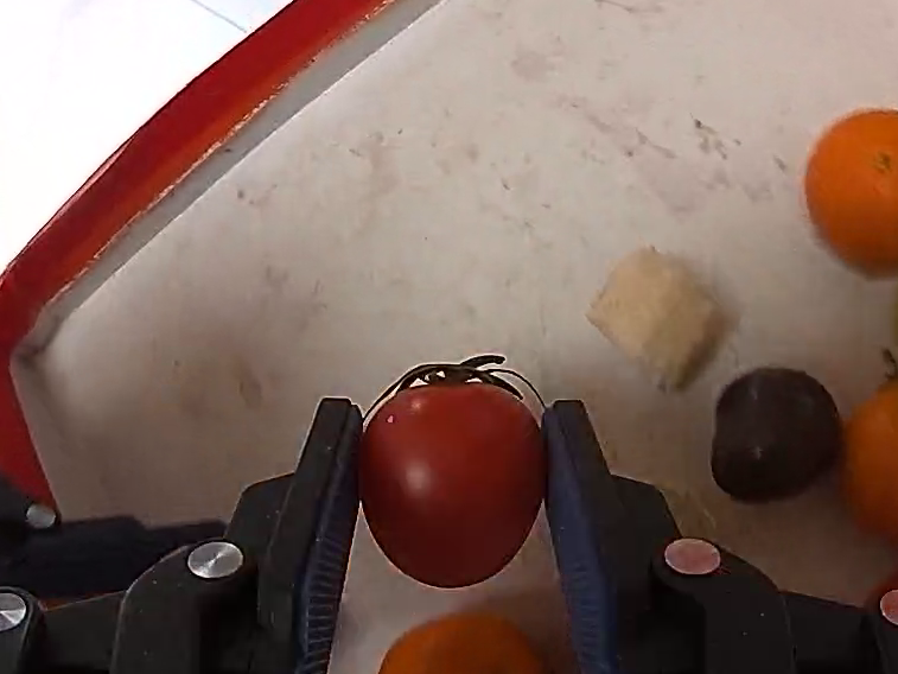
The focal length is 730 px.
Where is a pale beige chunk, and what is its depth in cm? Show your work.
Pixel: (654, 313)
Opposite edges: (626, 354), (693, 275)
Size in pixels = √((693 − 626)² + (354 − 275)²) = 104 px
Actual size ≈ 2.1 cm
Distance from the camera = focal length × actual size ÷ size in pixels = 730 × 2.1 ÷ 104 = 14.7 cm
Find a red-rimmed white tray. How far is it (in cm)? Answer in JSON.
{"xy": [602, 50], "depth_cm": 19.3}
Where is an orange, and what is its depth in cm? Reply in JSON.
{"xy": [878, 184], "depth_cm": 13.2}
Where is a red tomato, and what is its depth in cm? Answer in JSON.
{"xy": [450, 452], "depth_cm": 10.6}
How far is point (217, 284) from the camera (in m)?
0.200
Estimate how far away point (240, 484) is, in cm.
17.8
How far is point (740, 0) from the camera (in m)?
0.186
